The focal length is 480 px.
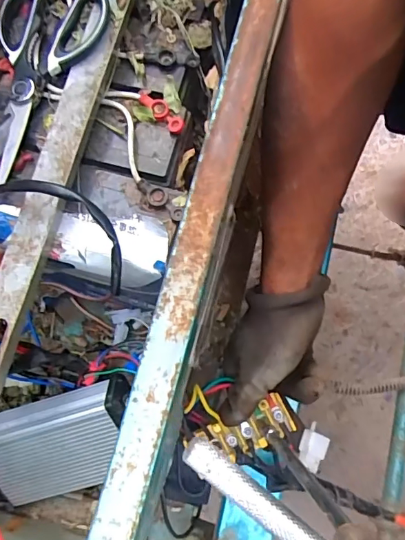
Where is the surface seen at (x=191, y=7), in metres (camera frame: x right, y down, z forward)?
(-0.010, -0.237, 0.423)

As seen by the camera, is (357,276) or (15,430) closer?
(15,430)

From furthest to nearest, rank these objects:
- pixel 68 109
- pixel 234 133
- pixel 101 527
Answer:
pixel 68 109, pixel 234 133, pixel 101 527

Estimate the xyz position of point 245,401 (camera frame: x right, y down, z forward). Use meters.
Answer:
(0.035, 0.108, 0.399)

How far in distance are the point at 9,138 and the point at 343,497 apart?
441 mm

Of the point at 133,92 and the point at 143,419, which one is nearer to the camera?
the point at 143,419

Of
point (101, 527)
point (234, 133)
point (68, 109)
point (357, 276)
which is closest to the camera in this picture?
point (101, 527)

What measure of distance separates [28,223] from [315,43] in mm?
249

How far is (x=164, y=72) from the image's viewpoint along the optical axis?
0.41m

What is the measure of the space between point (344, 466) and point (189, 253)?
64.7 cm

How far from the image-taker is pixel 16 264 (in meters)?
0.37

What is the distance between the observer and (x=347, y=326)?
31.77 inches

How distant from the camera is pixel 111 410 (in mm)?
400

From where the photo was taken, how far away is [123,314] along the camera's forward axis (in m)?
0.50

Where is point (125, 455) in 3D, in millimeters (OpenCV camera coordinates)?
(-34, 81, 210)

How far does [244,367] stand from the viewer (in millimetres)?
397

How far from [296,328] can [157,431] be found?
0.19 m

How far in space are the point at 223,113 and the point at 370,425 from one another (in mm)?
691

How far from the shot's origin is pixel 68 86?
1.314 ft

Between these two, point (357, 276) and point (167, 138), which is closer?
point (167, 138)

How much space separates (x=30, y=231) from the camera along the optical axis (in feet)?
1.24

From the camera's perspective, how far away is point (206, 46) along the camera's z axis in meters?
0.42

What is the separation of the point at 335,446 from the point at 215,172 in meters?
0.66
